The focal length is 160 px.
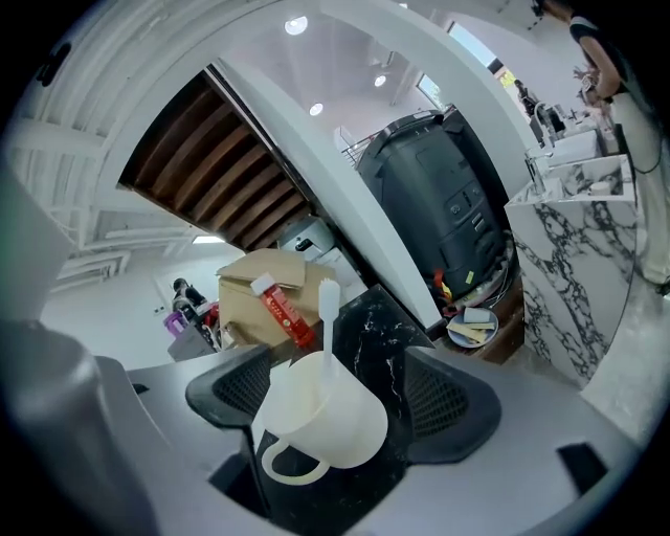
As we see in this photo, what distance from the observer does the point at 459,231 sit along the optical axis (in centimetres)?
61.9

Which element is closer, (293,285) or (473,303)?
(293,285)

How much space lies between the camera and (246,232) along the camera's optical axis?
2152 millimetres

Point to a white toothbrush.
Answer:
[327, 314]

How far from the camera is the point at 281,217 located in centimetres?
212.4

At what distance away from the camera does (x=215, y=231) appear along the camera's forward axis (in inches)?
67.61

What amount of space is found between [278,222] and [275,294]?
87.07 inches

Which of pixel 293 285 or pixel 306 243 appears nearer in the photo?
pixel 293 285

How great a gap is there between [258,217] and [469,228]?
2.250 m

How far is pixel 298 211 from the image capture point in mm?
2288

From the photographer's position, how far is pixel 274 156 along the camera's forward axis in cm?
144.3

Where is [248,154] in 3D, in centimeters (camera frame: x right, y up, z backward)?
(-91.4, 120.1, -131.2)

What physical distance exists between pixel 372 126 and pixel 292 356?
7.180 meters

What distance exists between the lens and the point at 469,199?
1.992 feet

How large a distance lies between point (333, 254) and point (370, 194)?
1.895 ft

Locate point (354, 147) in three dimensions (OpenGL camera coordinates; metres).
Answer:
(0.667, 4.498, -4.946)

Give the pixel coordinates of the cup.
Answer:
(320, 423)

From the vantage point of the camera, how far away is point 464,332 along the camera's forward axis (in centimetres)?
59.6

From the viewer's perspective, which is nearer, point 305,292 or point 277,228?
point 305,292
